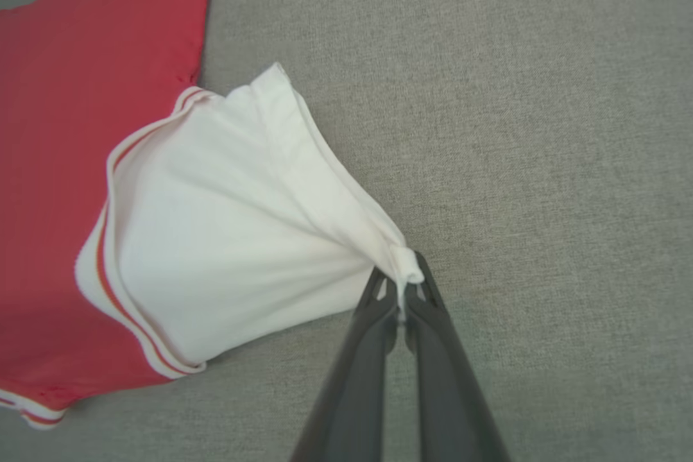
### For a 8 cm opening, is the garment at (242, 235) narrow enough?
no

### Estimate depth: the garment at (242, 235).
4.8 in

